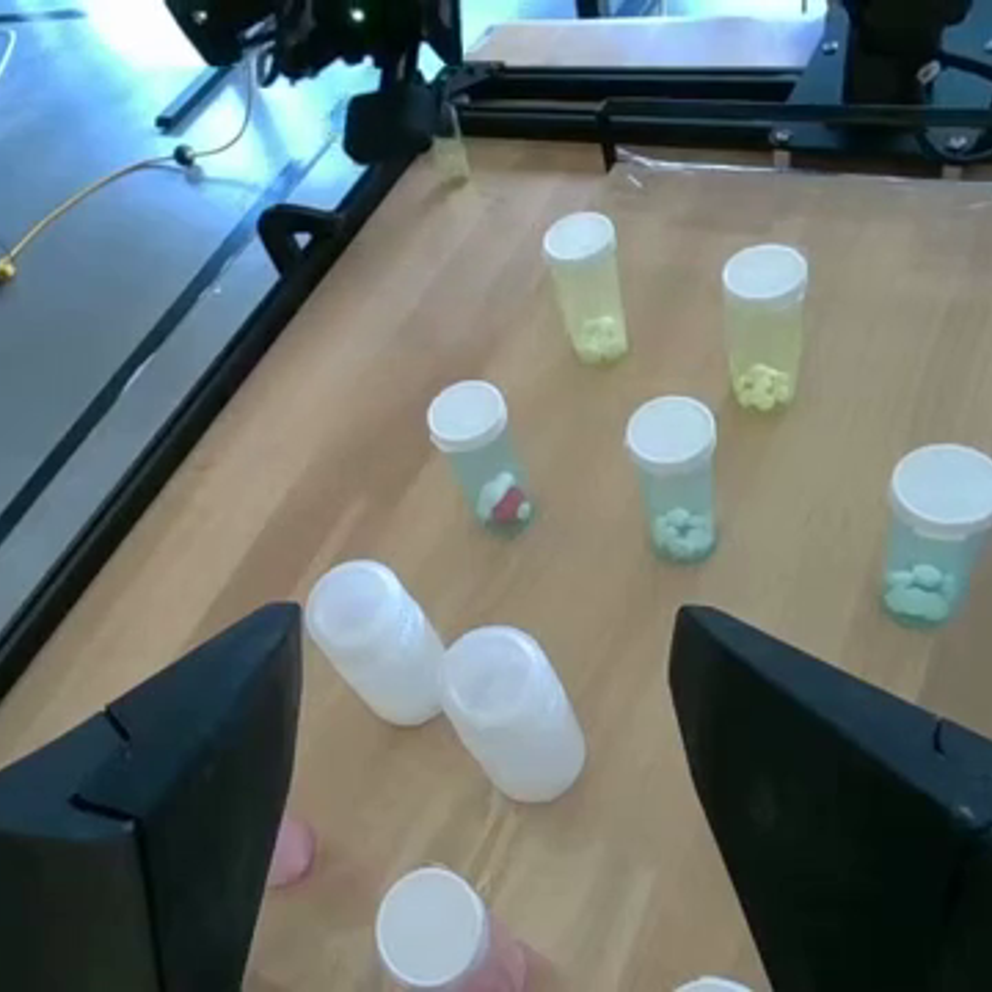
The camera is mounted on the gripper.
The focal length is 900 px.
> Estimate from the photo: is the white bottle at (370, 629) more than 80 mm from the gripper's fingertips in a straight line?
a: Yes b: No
a
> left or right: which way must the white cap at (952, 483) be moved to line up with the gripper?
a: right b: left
b
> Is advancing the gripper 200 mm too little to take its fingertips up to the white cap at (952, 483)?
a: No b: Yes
a
